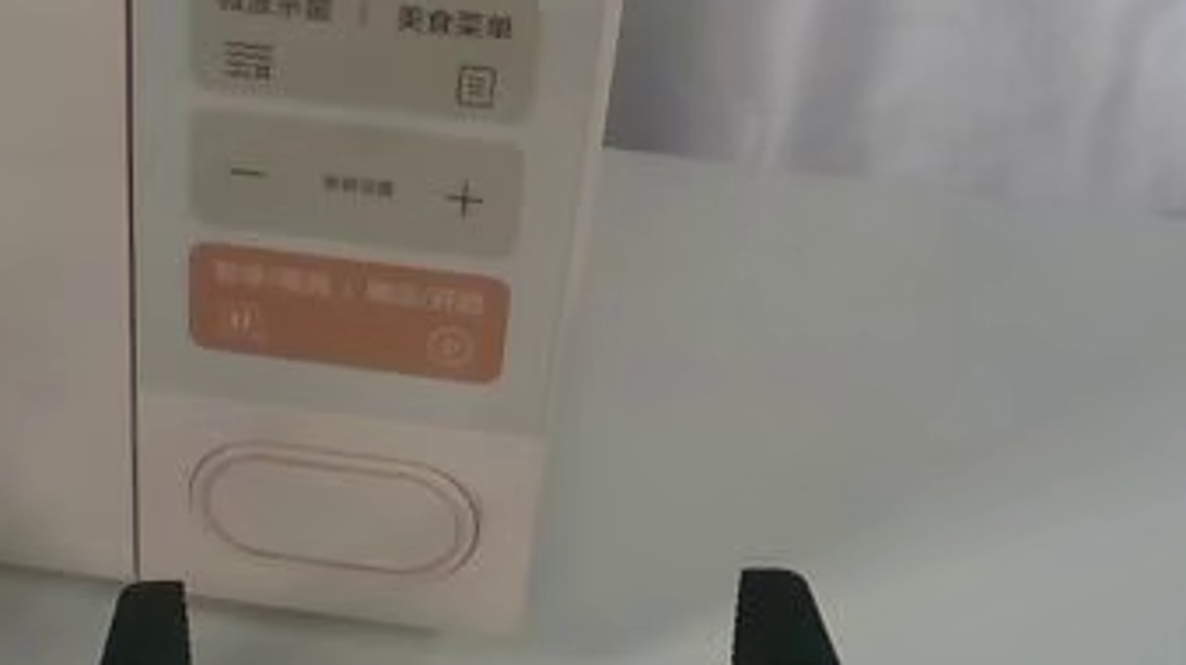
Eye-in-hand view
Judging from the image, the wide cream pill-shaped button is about 5.8 cm long.
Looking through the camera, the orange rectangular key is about 25.1 cm away.
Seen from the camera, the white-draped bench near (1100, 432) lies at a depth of 39.2 cm.
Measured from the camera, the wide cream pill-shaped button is 27.3 cm away.
